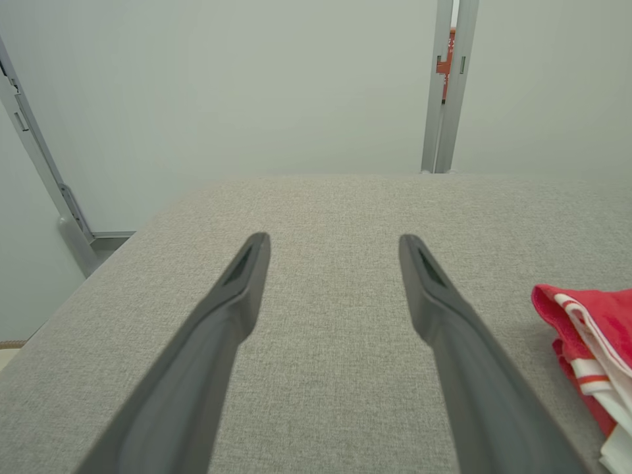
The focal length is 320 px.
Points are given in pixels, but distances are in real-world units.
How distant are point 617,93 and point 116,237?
4.519ft

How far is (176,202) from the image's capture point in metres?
0.485

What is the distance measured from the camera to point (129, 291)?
0.312m

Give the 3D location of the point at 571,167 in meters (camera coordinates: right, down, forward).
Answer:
(0.629, -0.171, 0.753)

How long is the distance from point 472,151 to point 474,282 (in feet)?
2.018

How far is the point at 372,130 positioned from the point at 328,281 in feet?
1.898

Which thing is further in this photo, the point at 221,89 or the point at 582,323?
the point at 221,89

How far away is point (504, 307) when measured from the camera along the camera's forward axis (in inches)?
9.77

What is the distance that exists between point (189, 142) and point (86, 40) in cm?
30.6

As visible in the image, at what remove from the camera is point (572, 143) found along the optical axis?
73.2 centimetres

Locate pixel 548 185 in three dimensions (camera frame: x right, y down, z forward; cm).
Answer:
(31.6, -7.1, 42.0)

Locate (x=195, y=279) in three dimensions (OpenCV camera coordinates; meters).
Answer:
(-0.116, 0.040, 0.311)

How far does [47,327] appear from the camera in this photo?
29.6cm

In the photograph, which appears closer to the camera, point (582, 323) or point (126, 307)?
point (582, 323)

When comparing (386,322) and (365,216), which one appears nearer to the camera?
(386,322)

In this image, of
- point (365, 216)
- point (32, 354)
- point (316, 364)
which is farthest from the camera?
point (365, 216)

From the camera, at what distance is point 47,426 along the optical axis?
21.1cm

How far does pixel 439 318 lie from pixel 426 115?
76.6 cm

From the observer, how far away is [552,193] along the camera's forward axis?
395mm

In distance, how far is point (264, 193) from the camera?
1.488 feet

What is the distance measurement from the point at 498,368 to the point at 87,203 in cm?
113.1

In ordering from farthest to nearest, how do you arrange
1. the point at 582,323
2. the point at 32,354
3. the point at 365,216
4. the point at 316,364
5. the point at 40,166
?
1. the point at 40,166
2. the point at 365,216
3. the point at 32,354
4. the point at 316,364
5. the point at 582,323

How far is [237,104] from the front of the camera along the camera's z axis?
0.758m
